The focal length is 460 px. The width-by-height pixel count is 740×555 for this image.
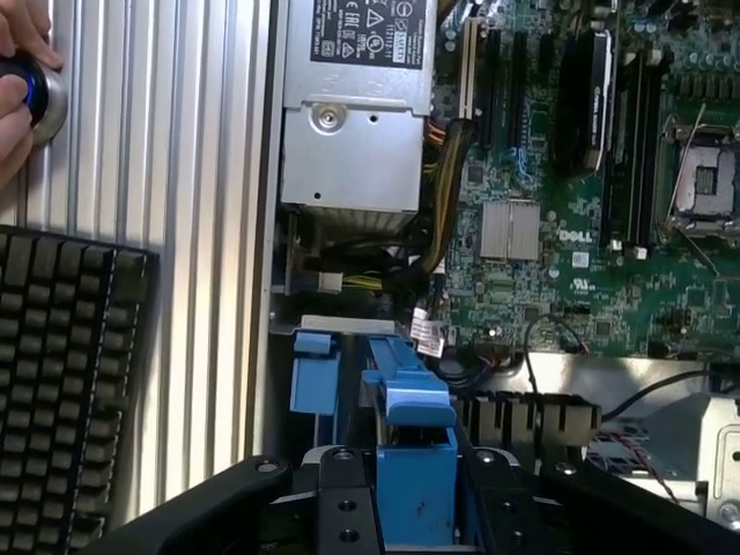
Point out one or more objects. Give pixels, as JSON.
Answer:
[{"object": "cables", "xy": [445, 174]}]

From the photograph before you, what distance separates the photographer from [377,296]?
0.30 metres

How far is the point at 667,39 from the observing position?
1.160 feet

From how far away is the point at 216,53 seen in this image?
371 mm

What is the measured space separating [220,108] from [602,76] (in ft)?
0.93

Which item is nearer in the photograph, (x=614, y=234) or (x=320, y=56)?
(x=320, y=56)

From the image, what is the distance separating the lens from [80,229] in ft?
1.22

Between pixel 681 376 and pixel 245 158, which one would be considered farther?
pixel 245 158

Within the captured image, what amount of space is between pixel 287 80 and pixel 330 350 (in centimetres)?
12.5

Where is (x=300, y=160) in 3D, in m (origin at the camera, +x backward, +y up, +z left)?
(-0.206, 0.055, 0.031)

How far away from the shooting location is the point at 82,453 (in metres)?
0.34

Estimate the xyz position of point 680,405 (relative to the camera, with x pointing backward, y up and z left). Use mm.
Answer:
(-299, -82, -207)

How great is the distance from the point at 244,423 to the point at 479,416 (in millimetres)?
201

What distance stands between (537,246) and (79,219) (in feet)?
1.21

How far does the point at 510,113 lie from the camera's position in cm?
35.0

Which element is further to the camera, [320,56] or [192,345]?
[192,345]

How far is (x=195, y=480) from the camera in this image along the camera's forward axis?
382 millimetres

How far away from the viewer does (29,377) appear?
0.34 metres
